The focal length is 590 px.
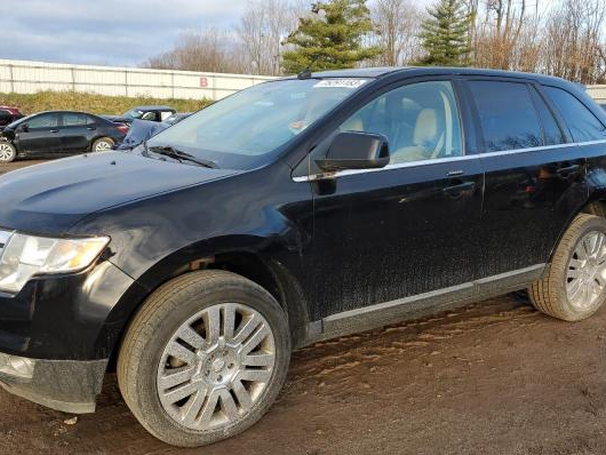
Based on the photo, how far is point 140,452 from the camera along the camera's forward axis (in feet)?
8.92

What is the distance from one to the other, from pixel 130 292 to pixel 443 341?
7.76 feet

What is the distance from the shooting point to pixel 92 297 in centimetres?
243

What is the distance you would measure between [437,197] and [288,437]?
1.56 m

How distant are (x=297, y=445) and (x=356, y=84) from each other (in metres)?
2.00

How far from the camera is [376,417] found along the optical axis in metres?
3.07

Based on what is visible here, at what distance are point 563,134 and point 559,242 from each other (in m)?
0.77

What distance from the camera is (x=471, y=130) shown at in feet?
12.2

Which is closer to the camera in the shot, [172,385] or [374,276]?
[172,385]

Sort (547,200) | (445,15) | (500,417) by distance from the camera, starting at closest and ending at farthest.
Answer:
1. (500,417)
2. (547,200)
3. (445,15)

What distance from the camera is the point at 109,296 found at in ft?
8.02

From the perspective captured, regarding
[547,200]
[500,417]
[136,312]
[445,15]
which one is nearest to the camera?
[136,312]

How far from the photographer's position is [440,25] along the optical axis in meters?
44.6

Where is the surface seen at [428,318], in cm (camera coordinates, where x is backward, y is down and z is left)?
(-449, 69, -95)

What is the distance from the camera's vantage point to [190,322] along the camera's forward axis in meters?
2.64

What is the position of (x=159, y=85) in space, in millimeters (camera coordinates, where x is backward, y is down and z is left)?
(-37289, -8981, 9060)

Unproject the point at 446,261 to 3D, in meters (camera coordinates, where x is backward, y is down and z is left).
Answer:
(-3.56, 0.20, -0.86)

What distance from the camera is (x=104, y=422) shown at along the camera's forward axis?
2.95 metres

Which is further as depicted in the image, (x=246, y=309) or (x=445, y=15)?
(x=445, y=15)

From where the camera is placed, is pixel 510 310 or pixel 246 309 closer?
pixel 246 309

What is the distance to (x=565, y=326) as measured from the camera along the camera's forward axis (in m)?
4.45

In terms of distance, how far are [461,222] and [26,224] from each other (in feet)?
7.80

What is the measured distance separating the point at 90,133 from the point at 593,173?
15.5 metres
